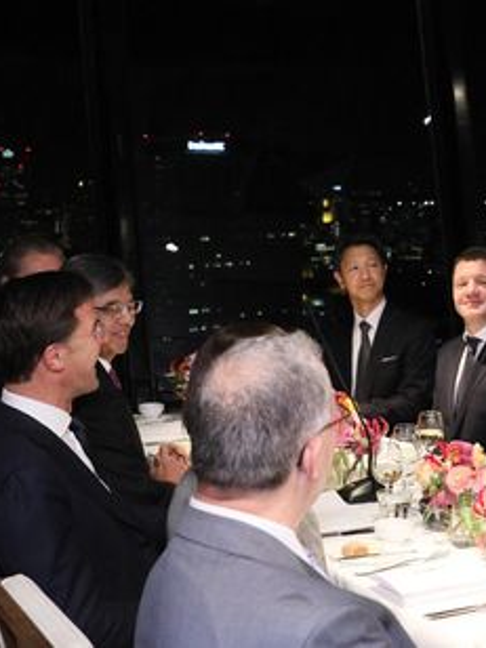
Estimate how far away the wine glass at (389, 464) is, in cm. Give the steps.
Edges: (389, 437), (386, 486)
True size ≈ 13.7 cm
Size in the image = √((389 - 386)² + (486 - 437)²) = 49 px
Focal length ≈ 1080 px
Distance = focal length · true size / size in the image = 1080 · 13.7 / 49 = 302.0 cm
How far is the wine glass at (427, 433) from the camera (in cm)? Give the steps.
Edges: (426, 410), (426, 452)
True size ≈ 13.1 cm
Size in the image = 452 - 410 = 42 px
Distance = focal length · true size / size in the image = 1080 · 13.1 / 42 = 336.9 cm
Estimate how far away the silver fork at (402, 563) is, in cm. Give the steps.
Edges: (358, 575), (446, 552)
True size ≈ 20.5 cm
Size in the image = √((446 - 358)² + (575 - 552)²) = 91 px
Distance = focal length · true size / size in the image = 1080 · 20.5 / 91 = 243.3 cm
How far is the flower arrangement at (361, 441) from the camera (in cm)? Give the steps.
Edges: (343, 393), (334, 490)
True size ≈ 31.0 cm
Size in the image = √((343 - 334)² + (490 - 393)²) = 97 px
Distance = focal length · true size / size in the image = 1080 · 31.0 / 97 = 345.2 cm
